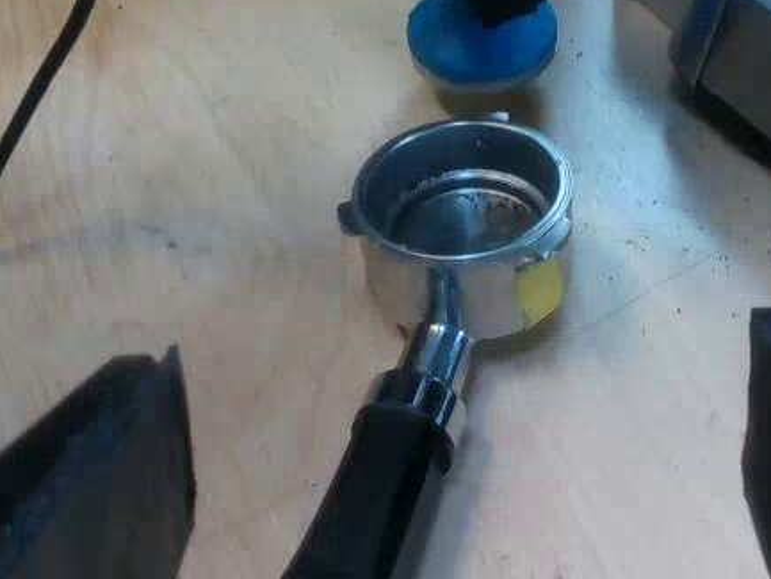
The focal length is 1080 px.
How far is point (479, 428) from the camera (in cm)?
28.4
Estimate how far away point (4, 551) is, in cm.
7.2
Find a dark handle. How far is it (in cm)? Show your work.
Location: (396, 462)
Opposite edges: (332, 486), (415, 524)
Size in pixels = sqrt((415 - 332)**2 + (524 - 486)**2) = 91 px
Physical size ~ 2.0 cm
Depth = focal length * physical size / size in pixels = 1080 * 2.0 / 91 = 23.7 cm
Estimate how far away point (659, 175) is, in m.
0.342
